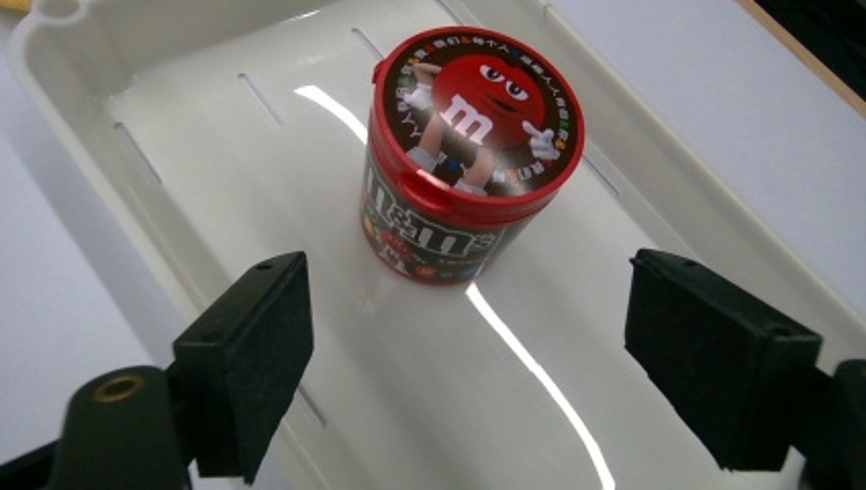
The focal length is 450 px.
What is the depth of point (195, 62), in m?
0.202
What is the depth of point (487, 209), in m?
0.122
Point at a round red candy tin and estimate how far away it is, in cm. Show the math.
Location: (476, 141)
Opposite edges: (369, 146), (574, 167)
Span in the image = √((574 - 369)² + (167 - 146)²) = 206 px
Physical span ≈ 6.0 cm
Distance = focal length · physical span / span in the image = 450 · 6.0 / 206 = 13.1 cm
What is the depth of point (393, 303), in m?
0.183
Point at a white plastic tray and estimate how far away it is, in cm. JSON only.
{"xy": [476, 388], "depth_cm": 17.8}
